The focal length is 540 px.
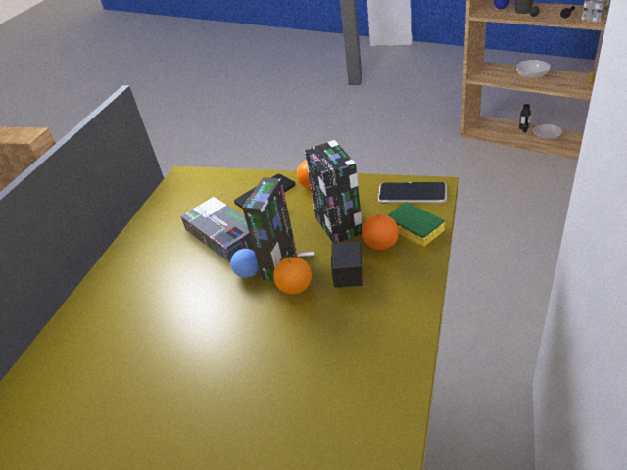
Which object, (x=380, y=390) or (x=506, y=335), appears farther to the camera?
(x=506, y=335)

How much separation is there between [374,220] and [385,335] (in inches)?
9.33

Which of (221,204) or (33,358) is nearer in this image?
(33,358)

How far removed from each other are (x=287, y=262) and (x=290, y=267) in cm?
1.3

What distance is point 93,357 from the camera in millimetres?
960

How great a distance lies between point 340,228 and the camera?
108.8cm

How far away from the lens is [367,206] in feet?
3.900

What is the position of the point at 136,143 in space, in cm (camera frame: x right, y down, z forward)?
(-44.2, -22.9, 136.1)

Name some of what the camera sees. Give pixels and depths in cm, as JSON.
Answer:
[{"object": "box", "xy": [218, 227], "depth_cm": 113.6}, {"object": "sponge", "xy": [416, 223], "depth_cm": 107.7}, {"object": "block", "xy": [347, 264], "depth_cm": 98.0}]

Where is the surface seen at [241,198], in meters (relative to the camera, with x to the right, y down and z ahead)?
(-0.167, -0.085, 1.263)

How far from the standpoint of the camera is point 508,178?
2419 millimetres

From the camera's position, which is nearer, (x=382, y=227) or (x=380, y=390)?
(x=380, y=390)

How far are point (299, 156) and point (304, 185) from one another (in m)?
1.593

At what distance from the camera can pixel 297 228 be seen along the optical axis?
3.812ft

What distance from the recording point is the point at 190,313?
101.1 cm

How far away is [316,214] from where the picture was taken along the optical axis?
1.160 m

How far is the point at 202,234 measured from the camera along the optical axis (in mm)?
1141

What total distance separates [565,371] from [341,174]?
60.6cm
